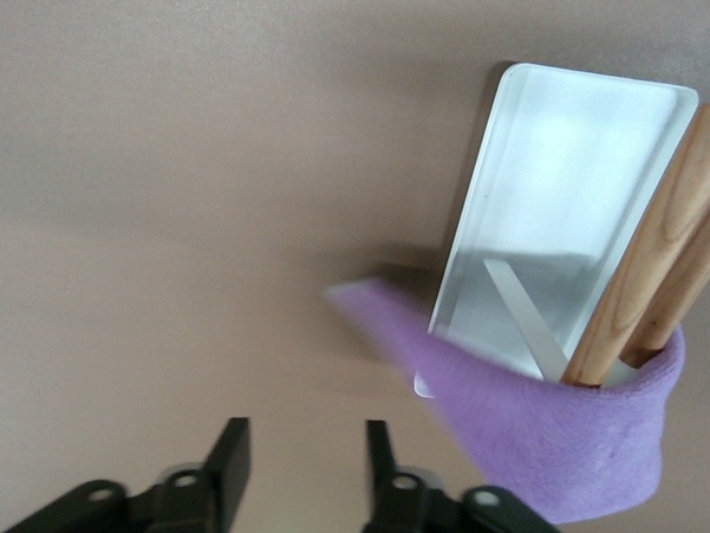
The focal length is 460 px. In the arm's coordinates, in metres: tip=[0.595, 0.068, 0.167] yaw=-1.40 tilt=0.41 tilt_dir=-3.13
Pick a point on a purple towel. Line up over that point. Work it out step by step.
Purple towel: at (574, 452)
Spot straight below the gripper: (336, 261)
Offset right in the image ≈ 0.115 m
Offset up in the image ≈ -0.030 m
Image right, in the arm's axes = (cos(yaw), sin(yaw)) = (cos(-1.40), sin(-1.40)) = (0.170, -0.985)
Image up, in the arm's axes = (-sin(yaw), cos(yaw)) = (0.985, 0.170)
Move = offset right × image right + offset up × image up = 0.115 × (0.170, -0.985) + (-0.030) × (0.985, 0.170) = (-0.010, -0.118) m
Goal = tip + move = (0.595, 0.068) + (-0.010, -0.118) = (0.585, -0.050) m
Distance to move = √((-0.010)² + (-0.118)²) = 0.118 m
Lined up before moving (within 0.02 m)? 0.118 ≥ 0.02, so no
